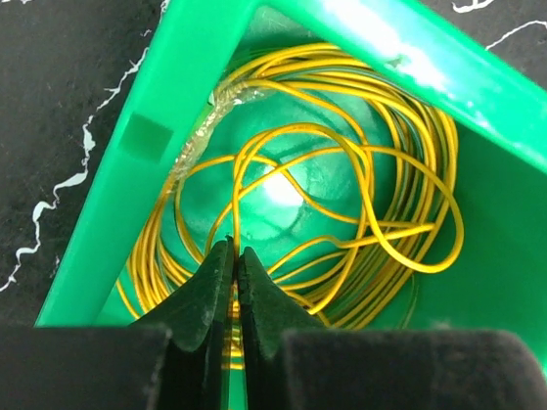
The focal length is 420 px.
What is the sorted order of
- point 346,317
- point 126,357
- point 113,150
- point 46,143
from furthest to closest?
point 346,317 > point 46,143 > point 113,150 > point 126,357

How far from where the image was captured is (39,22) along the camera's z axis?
12.2 cm

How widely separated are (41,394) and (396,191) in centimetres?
14.3

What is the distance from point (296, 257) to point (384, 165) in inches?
1.96

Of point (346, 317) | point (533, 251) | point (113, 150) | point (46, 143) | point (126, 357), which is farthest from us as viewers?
point (346, 317)

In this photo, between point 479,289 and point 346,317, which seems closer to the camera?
point 479,289

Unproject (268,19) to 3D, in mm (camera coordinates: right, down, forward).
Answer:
(-2, -54, 122)

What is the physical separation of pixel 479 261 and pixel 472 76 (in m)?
0.082

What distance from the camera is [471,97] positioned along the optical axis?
6.7 centimetres

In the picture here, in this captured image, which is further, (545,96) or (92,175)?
(92,175)

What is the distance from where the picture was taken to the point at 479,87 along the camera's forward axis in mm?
66

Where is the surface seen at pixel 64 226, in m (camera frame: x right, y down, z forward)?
(-0.082, 0.008, 0.159)

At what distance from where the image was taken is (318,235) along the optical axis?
17.0 cm

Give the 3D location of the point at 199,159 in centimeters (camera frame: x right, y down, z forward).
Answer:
(-2.6, -1.6, 14.7)

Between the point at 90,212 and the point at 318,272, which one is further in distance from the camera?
the point at 318,272

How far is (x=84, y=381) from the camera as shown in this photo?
0.030 metres

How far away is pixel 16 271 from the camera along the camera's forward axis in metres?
0.167

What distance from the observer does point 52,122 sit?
0.451 ft

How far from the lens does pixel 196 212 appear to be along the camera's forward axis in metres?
0.159

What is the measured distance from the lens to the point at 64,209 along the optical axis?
155mm

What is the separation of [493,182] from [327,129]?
52mm

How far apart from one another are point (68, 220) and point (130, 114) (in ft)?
0.374
